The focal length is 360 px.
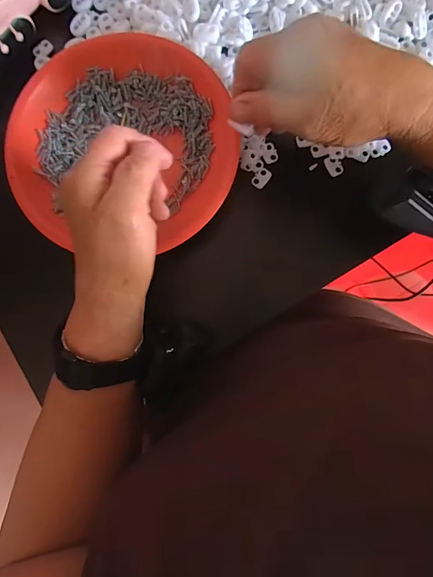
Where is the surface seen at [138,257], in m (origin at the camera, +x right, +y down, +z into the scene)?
(-0.046, -0.018, 0.211)

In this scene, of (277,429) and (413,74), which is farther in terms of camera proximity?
(277,429)

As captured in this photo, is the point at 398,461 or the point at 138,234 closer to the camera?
the point at 138,234

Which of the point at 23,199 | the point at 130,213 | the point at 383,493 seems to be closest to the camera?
the point at 130,213

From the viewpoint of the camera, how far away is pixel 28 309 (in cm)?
36.4

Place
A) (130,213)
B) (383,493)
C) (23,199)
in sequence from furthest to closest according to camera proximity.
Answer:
(23,199), (383,493), (130,213)

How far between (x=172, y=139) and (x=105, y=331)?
19.4 centimetres

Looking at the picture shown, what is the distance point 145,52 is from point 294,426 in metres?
0.340

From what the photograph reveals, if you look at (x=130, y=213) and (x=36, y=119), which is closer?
(x=130, y=213)

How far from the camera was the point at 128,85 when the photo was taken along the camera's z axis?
32.3 cm

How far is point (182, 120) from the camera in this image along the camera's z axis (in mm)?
318

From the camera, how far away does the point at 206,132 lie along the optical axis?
1.030 ft

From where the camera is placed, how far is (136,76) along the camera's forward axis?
32.1 centimetres

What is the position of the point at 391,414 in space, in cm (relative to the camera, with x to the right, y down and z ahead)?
(12.8, 9.2, 26.1)

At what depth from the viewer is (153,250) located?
223 mm

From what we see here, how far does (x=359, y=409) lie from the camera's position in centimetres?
27.2

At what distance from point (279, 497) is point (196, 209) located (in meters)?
0.232

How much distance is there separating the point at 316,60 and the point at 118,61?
196 mm

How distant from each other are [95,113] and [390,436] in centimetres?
36.0

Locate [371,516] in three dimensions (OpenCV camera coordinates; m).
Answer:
(0.106, 0.156, 0.245)

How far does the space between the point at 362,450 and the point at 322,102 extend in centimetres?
24.1

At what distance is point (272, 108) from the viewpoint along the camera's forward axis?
238 mm

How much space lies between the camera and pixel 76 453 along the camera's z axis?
253 millimetres
